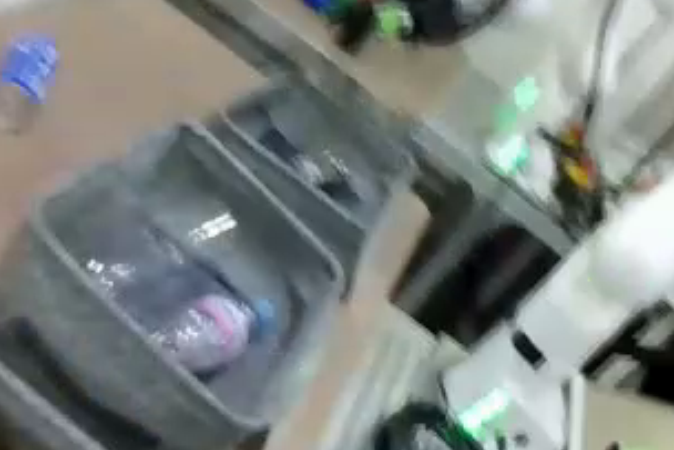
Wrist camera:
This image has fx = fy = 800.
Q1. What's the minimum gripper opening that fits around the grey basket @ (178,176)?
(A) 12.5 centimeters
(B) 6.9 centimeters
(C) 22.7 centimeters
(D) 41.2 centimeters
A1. C

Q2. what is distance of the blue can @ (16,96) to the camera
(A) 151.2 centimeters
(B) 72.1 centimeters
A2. B

